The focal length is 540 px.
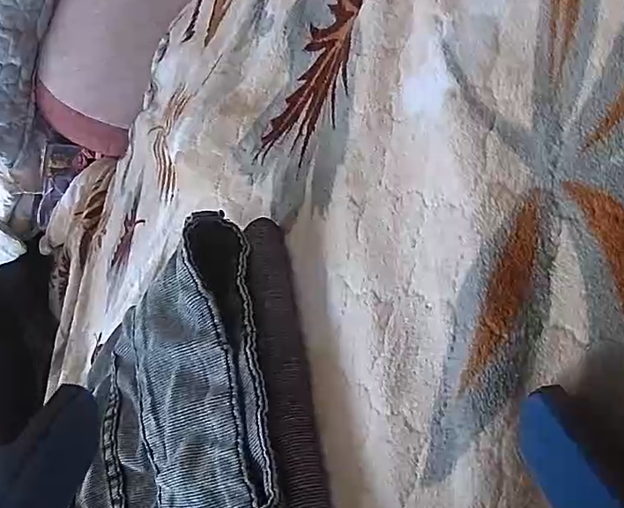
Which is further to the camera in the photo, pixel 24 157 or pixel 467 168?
pixel 24 157

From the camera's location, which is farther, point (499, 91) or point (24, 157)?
point (24, 157)

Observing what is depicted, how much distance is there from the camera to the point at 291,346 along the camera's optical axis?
20.8 cm

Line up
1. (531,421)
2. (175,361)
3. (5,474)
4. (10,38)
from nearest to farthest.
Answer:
1. (5,474)
2. (531,421)
3. (175,361)
4. (10,38)

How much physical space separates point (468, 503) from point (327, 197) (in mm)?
132

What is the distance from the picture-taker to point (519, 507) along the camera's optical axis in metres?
0.107

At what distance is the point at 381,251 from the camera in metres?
0.177

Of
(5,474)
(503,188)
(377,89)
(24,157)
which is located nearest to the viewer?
(5,474)

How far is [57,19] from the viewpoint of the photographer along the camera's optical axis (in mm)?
634

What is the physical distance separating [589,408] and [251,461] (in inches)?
4.78

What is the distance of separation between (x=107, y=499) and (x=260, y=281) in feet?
0.462

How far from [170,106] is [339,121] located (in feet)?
1.042

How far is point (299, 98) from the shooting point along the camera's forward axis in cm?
26.7

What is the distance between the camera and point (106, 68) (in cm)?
67.5

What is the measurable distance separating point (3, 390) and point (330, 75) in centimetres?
77.8

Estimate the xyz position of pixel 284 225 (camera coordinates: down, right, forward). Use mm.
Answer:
(-13, -13, 249)

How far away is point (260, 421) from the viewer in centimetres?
18.8

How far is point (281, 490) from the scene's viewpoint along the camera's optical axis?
0.562 ft

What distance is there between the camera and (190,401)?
0.691ft

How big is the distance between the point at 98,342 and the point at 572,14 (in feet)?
1.920

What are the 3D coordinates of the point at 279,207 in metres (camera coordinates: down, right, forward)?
(-0.022, -0.015, 0.255)

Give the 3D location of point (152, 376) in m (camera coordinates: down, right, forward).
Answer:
(0.056, -0.073, 0.236)

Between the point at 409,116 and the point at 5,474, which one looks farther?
the point at 409,116
